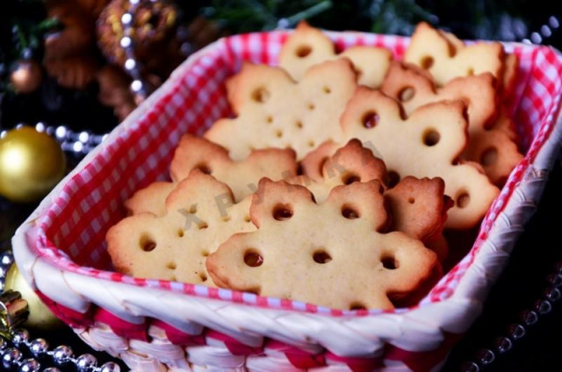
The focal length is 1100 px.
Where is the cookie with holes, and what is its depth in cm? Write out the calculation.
Position in the image: (322, 250)
Edge pixels: (224, 243), (436, 261)
Apparent size = √((436 - 224)² + (261 - 243)²) = 213 px
Real size ≈ 6.8 cm
Depth = focal length · real size / apparent size = 1100 · 6.8 / 213 = 35.1 cm
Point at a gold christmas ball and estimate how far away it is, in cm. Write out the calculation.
Position in the image: (32, 302)
Edge pixels: (8, 270), (51, 329)
Apparent size = √((51 - 8)² + (329 - 270)²) = 73 px
Real size ≈ 2.6 cm
Depth = focal length · real size / apparent size = 1100 · 2.6 / 73 = 39.2 cm
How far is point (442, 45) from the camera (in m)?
0.44
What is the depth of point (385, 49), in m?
0.45
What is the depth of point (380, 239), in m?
0.35
